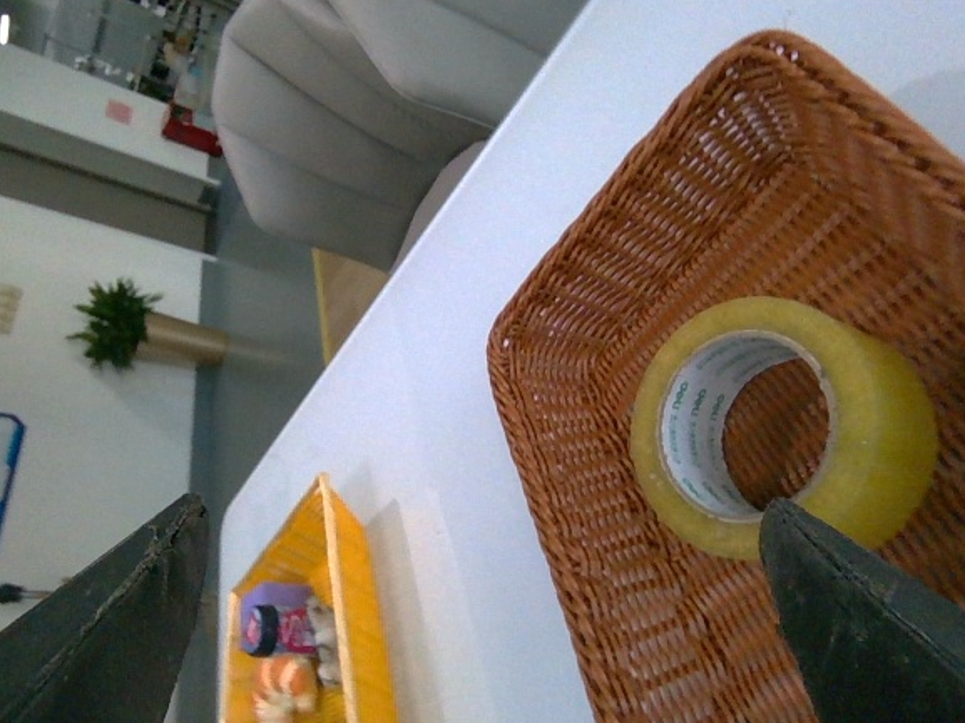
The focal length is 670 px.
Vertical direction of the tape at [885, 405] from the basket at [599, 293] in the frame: down
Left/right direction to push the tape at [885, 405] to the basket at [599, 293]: left.
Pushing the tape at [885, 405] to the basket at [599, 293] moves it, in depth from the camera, farther
